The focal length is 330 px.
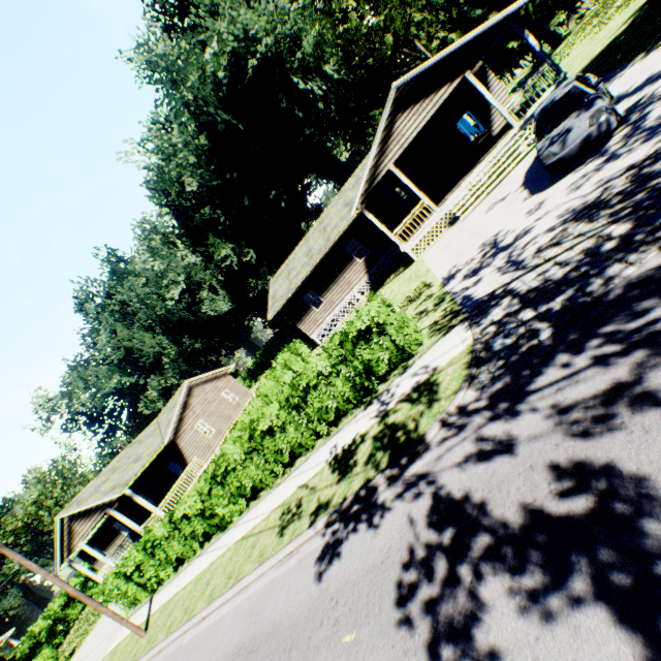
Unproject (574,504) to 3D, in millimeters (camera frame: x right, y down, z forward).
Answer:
(2672, 1904, 3615)

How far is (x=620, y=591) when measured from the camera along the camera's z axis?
2.86 metres

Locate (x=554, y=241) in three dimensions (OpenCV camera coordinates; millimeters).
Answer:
(5294, -2115, 7824)

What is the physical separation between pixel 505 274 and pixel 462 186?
1026 cm

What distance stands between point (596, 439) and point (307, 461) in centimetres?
866

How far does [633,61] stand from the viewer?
11891 millimetres

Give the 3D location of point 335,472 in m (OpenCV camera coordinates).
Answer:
(0.12, 3.74, 8.71)

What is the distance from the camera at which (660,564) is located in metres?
2.78

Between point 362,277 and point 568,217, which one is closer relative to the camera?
point 568,217

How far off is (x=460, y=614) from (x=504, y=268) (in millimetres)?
7910

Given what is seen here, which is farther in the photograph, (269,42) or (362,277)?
(269,42)

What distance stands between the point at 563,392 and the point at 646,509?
1839mm

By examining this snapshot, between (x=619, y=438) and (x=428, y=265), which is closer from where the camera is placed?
(x=619, y=438)

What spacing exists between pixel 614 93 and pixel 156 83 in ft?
106

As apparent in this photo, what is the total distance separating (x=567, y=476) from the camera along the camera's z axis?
12.7 ft

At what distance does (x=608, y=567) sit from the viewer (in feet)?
9.94

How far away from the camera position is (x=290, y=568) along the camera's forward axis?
24.7 feet

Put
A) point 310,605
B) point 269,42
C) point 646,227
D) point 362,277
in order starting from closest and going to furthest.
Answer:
1. point 646,227
2. point 310,605
3. point 362,277
4. point 269,42

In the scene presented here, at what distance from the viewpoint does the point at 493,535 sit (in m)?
4.13

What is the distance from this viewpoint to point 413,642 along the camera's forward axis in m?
4.05

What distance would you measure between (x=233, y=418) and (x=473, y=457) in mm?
28438

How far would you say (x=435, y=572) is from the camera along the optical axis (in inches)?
175

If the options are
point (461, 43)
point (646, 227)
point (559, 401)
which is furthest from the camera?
point (461, 43)
